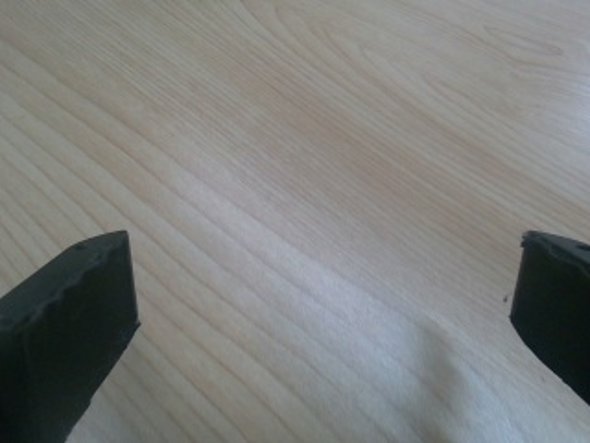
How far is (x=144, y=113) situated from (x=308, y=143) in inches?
2.99

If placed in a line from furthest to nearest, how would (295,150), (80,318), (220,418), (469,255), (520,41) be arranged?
(520,41)
(295,150)
(469,255)
(220,418)
(80,318)

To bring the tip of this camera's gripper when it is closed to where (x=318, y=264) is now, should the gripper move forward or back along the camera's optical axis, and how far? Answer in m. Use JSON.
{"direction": "forward", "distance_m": 0.029}

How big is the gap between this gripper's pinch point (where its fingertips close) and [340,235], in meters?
0.036

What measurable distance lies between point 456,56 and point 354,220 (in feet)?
0.334

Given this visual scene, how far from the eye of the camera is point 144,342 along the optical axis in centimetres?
13.1

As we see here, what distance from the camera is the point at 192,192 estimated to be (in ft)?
0.517

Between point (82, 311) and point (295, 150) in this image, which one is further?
point (295, 150)

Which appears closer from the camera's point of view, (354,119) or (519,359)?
(519,359)

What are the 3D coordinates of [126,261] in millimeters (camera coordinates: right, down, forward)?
(-35, 8, 82)

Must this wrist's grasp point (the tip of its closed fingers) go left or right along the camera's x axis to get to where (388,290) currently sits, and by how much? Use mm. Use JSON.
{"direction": "right", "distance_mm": 25}

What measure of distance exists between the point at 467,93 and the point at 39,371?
0.183 metres

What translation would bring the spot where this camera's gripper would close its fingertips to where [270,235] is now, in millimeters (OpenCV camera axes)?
(-16, -1, 35)

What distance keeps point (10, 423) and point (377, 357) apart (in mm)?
98

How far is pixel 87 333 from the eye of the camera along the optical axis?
70 mm

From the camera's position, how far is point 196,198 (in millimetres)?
157

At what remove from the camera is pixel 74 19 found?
0.701 ft

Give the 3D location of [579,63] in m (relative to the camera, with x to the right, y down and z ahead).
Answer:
(0.130, -0.072, 0.184)

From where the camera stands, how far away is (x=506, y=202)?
0.151m

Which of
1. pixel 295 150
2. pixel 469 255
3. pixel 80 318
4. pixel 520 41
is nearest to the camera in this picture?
pixel 80 318

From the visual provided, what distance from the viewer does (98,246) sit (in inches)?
3.06

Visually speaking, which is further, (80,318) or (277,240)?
(277,240)

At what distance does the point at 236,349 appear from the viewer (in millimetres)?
129

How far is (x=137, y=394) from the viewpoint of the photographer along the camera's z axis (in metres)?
0.124

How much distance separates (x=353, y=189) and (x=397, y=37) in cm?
9.2

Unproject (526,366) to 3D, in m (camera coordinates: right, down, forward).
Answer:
(0.071, 0.045, 0.124)
